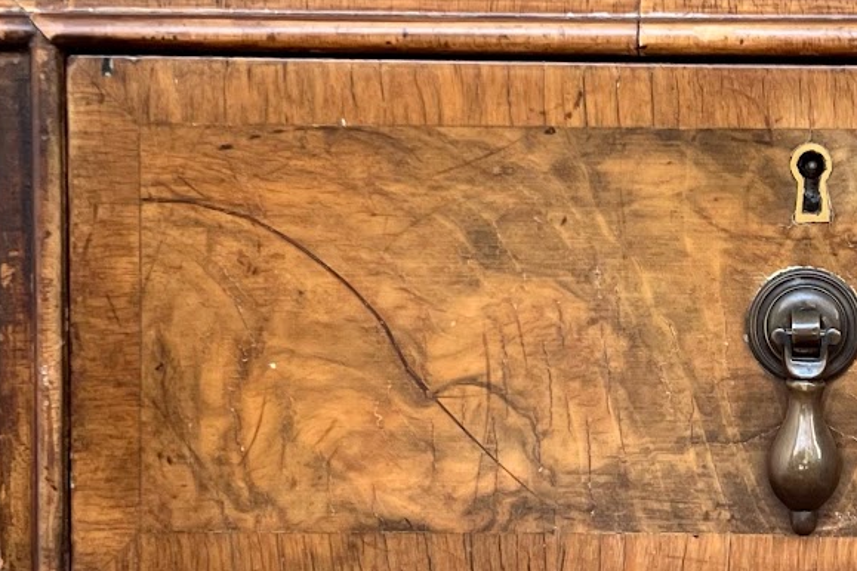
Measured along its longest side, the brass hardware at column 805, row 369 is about 5.9 centimeters.
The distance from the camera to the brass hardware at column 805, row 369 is 57.6 centimeters.
